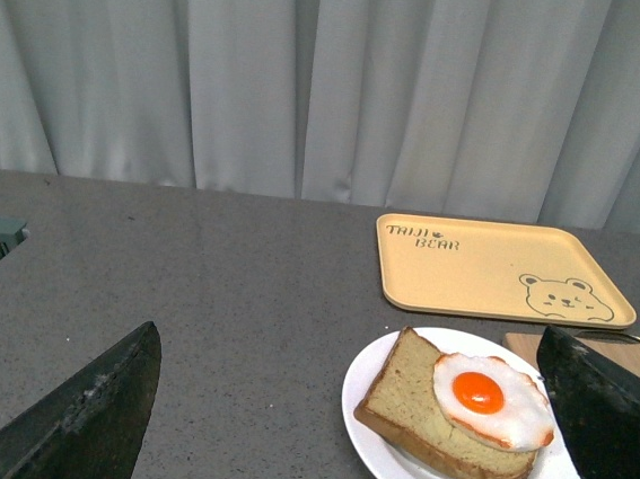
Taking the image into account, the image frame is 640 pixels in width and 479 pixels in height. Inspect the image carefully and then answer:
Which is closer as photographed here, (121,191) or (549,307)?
(549,307)

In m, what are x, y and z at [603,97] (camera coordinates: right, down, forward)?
(0.409, -0.205, 0.669)

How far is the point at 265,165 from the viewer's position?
2.424 ft

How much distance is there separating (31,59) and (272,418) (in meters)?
0.67

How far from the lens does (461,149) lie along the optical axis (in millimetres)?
706

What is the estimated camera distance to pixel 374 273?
0.61 m

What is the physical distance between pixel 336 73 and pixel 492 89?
8.77 inches

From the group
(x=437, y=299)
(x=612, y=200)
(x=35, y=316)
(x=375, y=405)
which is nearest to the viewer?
(x=375, y=405)

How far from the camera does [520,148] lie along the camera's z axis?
696 mm

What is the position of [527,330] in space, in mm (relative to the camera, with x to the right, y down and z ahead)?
(243, 107, 530)

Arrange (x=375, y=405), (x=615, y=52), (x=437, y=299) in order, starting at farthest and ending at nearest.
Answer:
(x=615, y=52) → (x=437, y=299) → (x=375, y=405)

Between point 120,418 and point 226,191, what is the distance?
712mm

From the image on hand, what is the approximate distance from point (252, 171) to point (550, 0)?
1.560 ft

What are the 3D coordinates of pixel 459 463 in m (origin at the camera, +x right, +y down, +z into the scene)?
(0.107, 0.172, 0.340)

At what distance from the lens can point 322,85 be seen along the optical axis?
2.161ft

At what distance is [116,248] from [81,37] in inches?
12.89

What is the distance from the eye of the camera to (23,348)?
44.2 centimetres

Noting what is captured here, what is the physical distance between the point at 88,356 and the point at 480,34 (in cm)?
61.7

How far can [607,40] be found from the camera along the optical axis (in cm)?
63.5

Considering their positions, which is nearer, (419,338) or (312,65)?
(419,338)

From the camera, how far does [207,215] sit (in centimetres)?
70.6

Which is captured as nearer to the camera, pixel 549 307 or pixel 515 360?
pixel 515 360

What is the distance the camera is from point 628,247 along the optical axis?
2.386 feet
